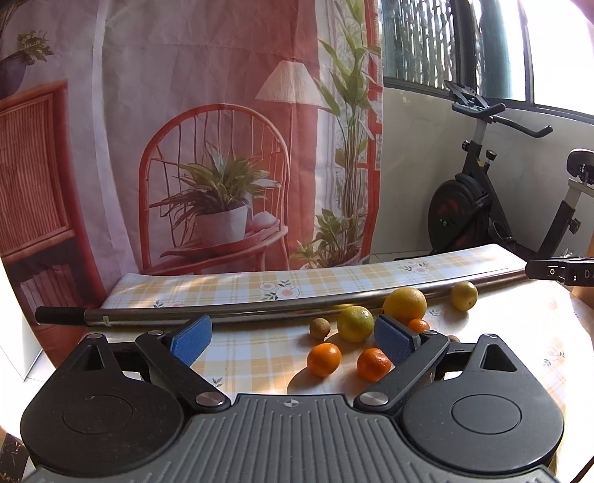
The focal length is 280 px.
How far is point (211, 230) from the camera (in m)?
0.639
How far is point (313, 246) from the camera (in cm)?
93.3
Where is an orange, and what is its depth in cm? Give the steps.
Location: (325, 357)
Edge pixels: (311, 372), (337, 346)
Span in the image = √((337 - 311)² + (372 - 346)²) = 37 px
True span ≈ 4.0 cm
Depth = focal length · true span / span in the image = 280 · 4.0 / 37 = 30.3 cm
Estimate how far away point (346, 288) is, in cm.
45.6
